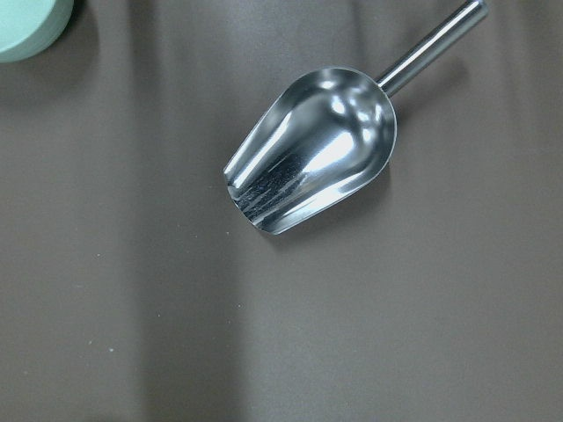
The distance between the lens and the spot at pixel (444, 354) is 33.7 cm.
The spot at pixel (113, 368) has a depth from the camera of 35.0 cm.
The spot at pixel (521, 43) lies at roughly 34.0 cm from the camera.
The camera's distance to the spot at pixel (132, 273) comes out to 35.1 cm.
